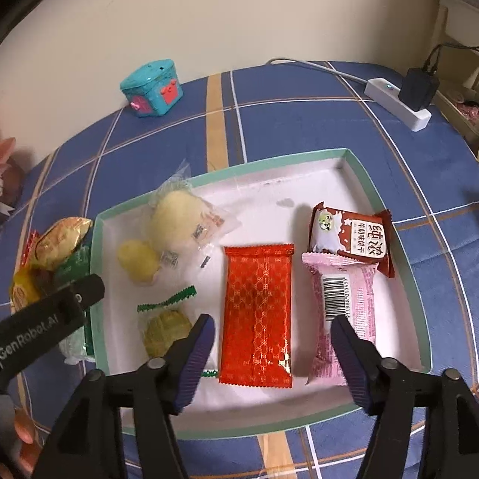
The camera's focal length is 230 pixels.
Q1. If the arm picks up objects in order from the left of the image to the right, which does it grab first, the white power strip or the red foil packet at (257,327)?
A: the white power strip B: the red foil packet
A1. B: the red foil packet

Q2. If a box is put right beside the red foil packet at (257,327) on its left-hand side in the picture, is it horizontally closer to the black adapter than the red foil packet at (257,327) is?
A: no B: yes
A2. A: no

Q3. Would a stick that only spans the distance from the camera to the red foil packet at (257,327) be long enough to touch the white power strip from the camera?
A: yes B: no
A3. B: no

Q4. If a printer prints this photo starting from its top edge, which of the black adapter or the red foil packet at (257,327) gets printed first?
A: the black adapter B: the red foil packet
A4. A: the black adapter

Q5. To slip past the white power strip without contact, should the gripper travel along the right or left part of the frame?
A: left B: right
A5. A: left

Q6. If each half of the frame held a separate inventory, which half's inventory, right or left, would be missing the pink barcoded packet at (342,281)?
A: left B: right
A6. A: left

